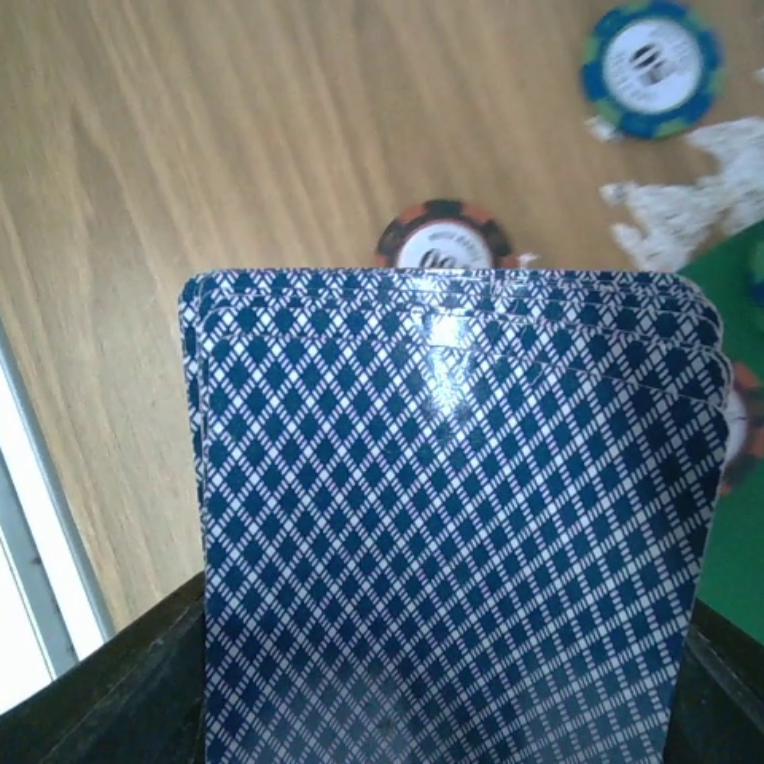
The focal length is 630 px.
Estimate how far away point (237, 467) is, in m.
0.072
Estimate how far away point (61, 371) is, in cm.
18.2
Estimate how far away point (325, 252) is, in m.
0.180
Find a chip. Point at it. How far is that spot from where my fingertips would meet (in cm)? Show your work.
Where the fingertips would meet: at (424, 598), depth ≈ 9.6 cm
Chip: at (653, 59), depth ≈ 17.5 cm
Ahead = object depth − fingertip depth = 17.5 − 9.6 = 7.9 cm
Right of the fingertips ≈ 6.5 cm
Down from the fingertips ≈ -12.5 cm
Straight-line distance = √(ahead² + right² + down²) = √(7.9² + 6.5² + (-12.5)²) = 16.2 cm
